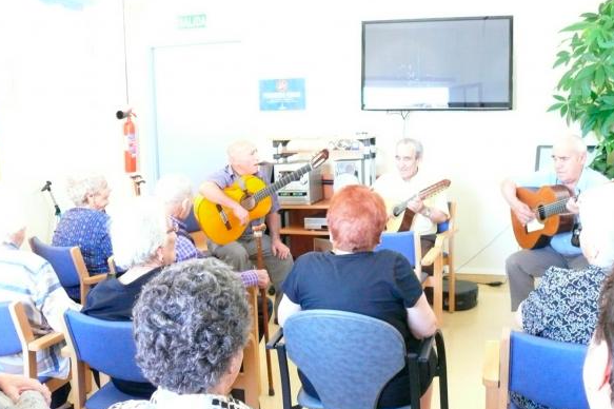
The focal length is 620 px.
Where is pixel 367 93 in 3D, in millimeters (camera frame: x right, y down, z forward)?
(478, -885, 4921)

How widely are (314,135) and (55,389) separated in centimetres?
325

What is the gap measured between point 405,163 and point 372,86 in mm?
1224

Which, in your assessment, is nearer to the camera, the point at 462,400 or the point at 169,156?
the point at 462,400

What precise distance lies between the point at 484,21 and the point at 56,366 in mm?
3772

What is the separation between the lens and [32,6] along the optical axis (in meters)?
4.32

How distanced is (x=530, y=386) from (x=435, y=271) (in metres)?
2.04

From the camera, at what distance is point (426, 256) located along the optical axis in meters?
3.47

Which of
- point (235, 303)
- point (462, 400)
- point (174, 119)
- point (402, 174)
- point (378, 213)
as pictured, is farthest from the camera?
point (174, 119)

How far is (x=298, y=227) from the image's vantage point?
4.72 m

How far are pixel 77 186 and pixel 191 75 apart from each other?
2.24m

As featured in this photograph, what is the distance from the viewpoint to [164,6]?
531 cm

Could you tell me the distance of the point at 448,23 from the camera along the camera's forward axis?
4662 mm

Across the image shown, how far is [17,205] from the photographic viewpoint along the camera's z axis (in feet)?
7.81

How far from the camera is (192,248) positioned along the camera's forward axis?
2709 millimetres

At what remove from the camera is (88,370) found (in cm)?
235

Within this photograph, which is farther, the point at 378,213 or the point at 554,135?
the point at 554,135

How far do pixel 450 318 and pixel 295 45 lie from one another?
8.29 ft

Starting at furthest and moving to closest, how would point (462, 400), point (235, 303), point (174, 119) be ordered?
point (174, 119), point (462, 400), point (235, 303)

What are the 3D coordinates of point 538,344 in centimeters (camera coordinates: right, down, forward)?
(58, 35, 155)

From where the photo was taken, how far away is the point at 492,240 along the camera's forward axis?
16.1 feet

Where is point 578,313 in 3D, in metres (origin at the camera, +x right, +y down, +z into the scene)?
(0.74, 0.30, 1.69)

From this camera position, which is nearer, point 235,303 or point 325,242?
point 235,303
